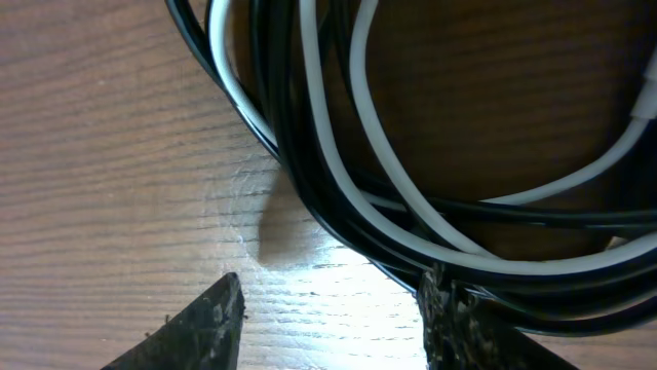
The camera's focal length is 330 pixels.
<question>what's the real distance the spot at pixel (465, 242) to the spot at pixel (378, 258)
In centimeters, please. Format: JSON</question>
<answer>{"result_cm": 2.3}</answer>
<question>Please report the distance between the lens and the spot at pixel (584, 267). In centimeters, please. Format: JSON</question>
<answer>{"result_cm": 7.9}</answer>
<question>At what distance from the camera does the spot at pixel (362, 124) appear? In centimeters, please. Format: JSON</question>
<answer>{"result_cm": 8.0}</answer>
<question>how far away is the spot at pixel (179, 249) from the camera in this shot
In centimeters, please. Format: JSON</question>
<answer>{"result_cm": 11.4}</answer>
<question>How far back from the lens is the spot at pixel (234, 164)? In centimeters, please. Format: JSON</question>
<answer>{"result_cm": 10.0}</answer>
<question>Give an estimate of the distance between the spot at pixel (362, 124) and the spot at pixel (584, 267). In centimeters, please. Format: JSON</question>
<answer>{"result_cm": 6.3}</answer>
